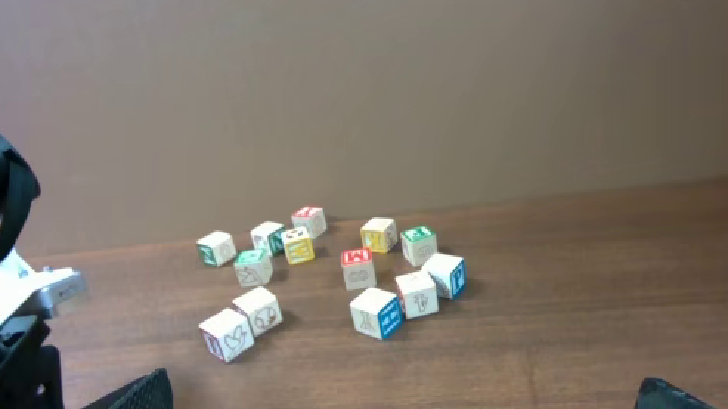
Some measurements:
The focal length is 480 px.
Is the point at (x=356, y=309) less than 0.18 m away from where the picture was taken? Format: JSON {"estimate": false}
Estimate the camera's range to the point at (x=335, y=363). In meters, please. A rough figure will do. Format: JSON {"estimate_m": 0.39}
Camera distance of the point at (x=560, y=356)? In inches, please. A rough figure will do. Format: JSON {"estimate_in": 14}
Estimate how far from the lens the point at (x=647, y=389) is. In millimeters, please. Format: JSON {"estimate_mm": 85}
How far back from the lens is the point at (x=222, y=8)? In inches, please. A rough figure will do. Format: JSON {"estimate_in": 22}
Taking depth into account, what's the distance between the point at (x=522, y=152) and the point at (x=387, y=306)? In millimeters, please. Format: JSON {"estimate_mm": 302}
